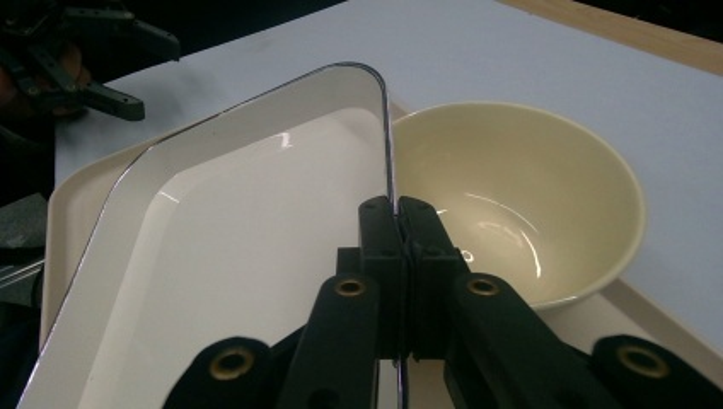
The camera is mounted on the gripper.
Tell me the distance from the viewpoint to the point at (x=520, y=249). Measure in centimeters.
The range from the camera to the point at (x=520, y=249) is 20.8 centimeters.
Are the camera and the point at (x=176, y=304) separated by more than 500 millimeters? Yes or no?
no
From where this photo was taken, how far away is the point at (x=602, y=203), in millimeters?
Along the camera's viewing axis, the point at (x=602, y=203) is 166 millimeters out.
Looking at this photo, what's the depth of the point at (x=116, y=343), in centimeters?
Measured from the camera, the point at (x=116, y=343) is 18.6 centimeters away.
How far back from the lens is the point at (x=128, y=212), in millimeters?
The range from the camera to the point at (x=128, y=212) is 227 millimeters.
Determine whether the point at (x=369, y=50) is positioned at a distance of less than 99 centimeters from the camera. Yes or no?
yes
